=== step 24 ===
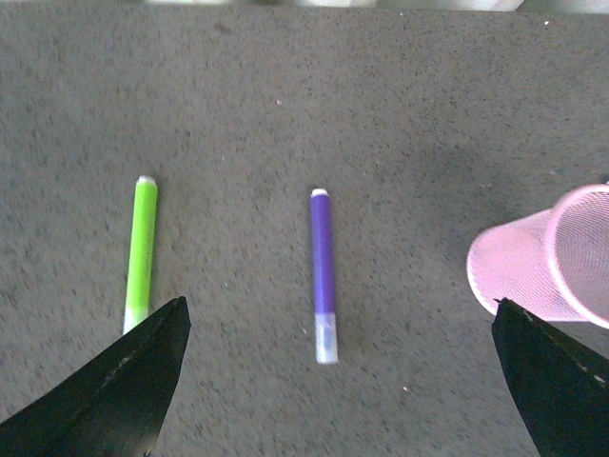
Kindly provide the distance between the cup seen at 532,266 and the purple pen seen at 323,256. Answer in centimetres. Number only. 14.0
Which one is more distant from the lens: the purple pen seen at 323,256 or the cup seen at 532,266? purple pen
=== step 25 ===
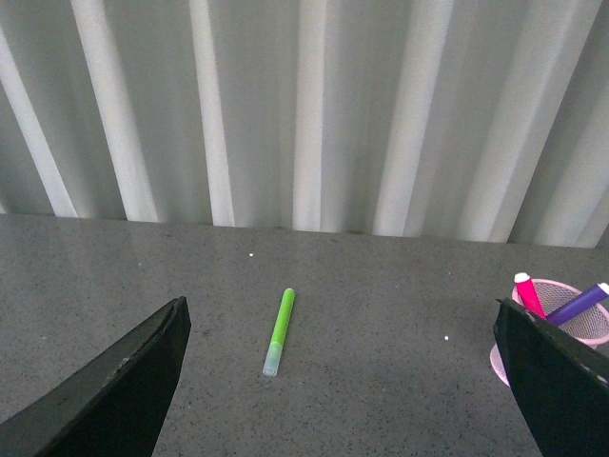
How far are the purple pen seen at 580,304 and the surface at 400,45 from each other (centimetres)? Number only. 39.1
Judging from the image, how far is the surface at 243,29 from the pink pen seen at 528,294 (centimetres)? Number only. 48.4
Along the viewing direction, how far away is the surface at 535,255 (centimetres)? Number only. 64.6
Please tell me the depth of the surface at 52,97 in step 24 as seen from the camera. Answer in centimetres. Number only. 30.2
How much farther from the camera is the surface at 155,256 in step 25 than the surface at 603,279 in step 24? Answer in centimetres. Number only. 35.5
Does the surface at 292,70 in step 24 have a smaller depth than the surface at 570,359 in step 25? no
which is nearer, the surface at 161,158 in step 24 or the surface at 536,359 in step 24 surface at 536,359 in step 24
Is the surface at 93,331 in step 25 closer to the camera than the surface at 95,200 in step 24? no
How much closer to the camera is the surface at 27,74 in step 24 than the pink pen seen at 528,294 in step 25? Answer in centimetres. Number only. 7.0
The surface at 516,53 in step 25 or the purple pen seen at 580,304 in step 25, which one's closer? purple pen seen at 580,304 in step 25
